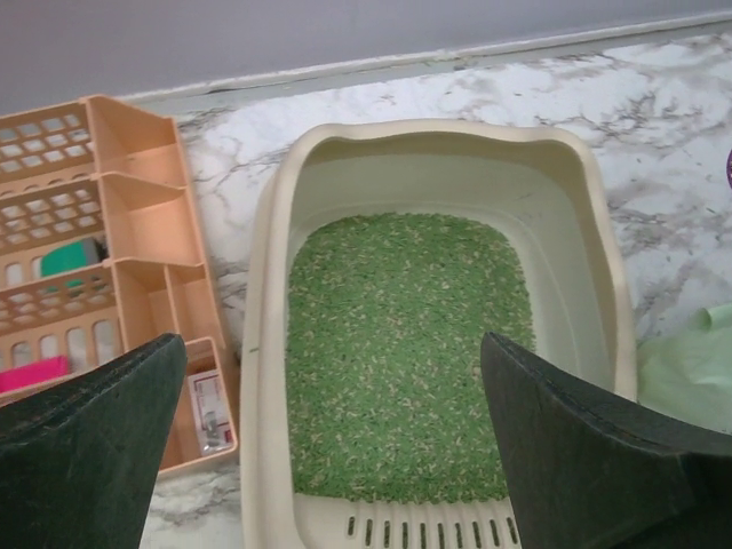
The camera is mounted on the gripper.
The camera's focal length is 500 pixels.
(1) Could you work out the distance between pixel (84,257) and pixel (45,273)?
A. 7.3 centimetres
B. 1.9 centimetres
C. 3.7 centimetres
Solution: C
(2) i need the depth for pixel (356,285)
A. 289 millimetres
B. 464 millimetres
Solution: B
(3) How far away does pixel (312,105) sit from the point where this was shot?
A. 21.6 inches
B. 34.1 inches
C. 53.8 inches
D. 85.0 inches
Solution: A
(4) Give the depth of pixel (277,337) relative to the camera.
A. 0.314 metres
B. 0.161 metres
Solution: A
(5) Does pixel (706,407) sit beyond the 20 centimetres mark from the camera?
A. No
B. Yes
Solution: B
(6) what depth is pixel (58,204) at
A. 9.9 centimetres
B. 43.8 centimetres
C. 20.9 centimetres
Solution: B
